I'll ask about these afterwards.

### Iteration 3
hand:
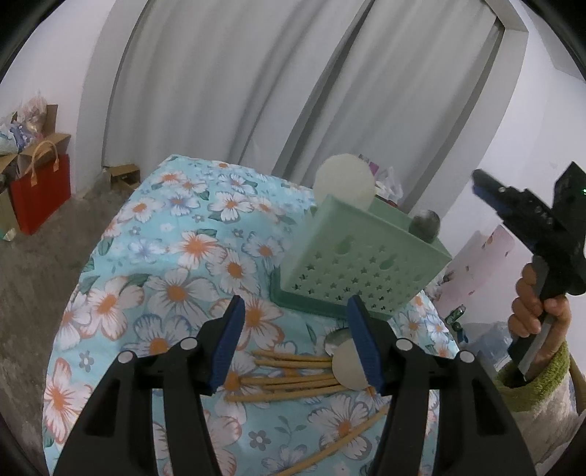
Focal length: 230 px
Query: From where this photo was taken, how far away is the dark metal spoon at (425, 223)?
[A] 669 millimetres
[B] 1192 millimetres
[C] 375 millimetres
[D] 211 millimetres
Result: D
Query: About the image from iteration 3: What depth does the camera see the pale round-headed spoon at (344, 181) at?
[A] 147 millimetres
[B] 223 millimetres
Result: B
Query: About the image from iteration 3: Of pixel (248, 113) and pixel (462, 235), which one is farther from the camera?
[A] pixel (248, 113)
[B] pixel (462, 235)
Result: B

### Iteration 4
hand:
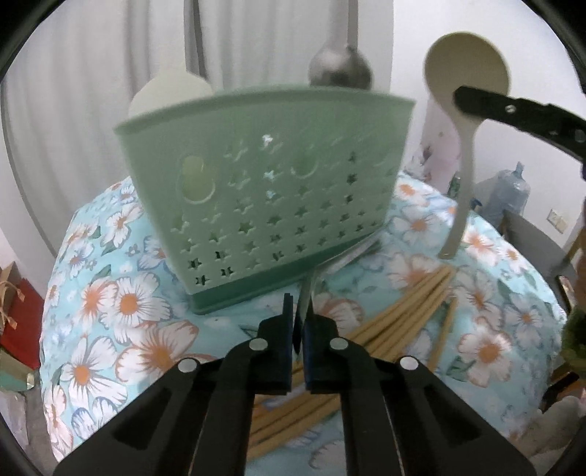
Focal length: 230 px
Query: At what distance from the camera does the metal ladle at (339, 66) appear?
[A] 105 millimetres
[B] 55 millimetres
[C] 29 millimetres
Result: A
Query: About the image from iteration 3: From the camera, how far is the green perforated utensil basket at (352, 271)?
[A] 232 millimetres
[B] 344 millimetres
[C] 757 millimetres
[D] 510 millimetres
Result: A
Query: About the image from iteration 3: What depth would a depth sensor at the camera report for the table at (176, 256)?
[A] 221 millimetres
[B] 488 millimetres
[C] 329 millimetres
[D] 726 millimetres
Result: A
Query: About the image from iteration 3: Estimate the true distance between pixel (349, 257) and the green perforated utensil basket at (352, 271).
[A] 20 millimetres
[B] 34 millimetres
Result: A
